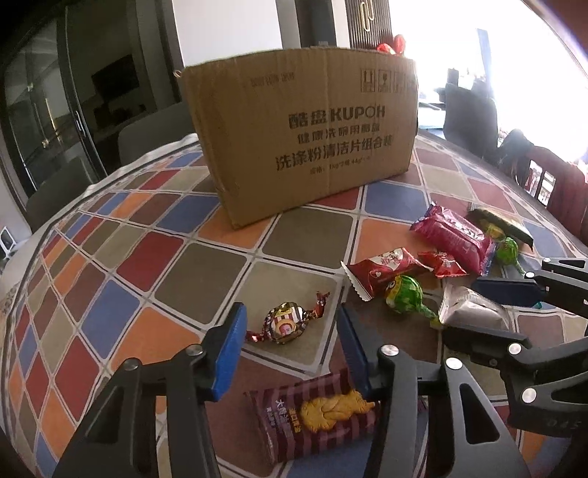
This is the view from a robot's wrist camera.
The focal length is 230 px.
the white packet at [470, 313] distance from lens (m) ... 0.10
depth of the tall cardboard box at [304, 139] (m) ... 0.17
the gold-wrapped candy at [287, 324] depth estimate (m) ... 0.12
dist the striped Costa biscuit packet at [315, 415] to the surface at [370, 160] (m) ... 0.23
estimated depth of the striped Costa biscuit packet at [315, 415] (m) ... 0.09
